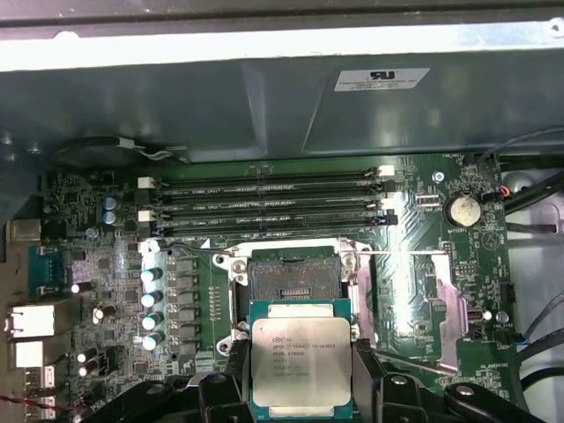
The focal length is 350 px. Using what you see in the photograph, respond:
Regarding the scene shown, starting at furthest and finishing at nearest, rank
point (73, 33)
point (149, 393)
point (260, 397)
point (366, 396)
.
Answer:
point (260, 397), point (366, 396), point (149, 393), point (73, 33)

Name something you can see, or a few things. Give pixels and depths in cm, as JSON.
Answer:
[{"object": "socket", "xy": [293, 276], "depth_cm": 22.3}, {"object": "motherboard", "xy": [107, 256], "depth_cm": 22.5}]

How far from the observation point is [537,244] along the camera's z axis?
247 millimetres

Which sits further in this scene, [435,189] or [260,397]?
[435,189]

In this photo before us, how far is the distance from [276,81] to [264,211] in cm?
11.6

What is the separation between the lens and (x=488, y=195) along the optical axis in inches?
8.98

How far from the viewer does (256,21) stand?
80mm

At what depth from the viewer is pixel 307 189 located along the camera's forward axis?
0.744 feet

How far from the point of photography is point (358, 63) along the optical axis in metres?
0.109

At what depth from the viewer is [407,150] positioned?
228 mm

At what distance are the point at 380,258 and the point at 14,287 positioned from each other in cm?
22.1

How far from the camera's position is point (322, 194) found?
8.93 inches

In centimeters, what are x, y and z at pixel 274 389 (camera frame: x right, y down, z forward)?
(-0.3, 7.5, 15.0)

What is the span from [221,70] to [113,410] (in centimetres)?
10.4

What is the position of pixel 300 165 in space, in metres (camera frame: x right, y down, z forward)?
(0.012, -0.033, 0.228)

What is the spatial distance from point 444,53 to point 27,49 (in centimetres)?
9.7

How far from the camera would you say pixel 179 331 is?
21.9cm
